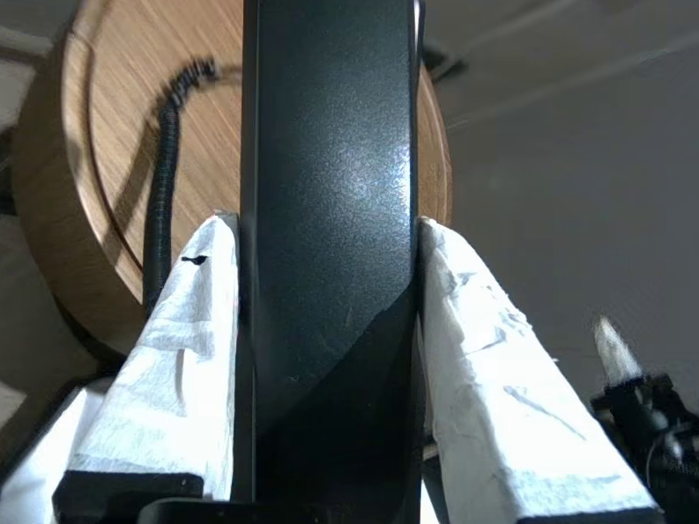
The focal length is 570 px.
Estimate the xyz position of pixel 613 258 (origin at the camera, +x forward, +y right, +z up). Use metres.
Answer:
(1.039, 0.443, 0.005)

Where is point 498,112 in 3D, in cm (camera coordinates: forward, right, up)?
(122.2, 29.9, 30.6)

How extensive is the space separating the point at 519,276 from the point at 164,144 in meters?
0.903

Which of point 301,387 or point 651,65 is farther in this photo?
point 651,65

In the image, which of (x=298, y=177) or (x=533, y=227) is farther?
(x=533, y=227)

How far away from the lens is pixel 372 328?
100mm

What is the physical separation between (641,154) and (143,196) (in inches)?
35.39

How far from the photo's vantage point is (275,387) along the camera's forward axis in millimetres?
95

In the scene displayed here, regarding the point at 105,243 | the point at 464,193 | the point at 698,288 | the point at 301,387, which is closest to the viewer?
the point at 301,387

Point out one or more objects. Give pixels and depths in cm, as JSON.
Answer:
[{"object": "phone handset", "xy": [328, 203], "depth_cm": 10.0}]

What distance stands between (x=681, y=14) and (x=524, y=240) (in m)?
0.435

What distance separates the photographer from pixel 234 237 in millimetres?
99

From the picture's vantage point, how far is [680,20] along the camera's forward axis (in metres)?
0.962

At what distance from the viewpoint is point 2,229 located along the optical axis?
81.6 cm

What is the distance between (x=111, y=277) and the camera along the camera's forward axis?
368 mm

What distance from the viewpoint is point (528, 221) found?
1.159 m

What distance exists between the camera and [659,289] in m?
0.983

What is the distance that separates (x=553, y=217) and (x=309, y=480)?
1.105 m
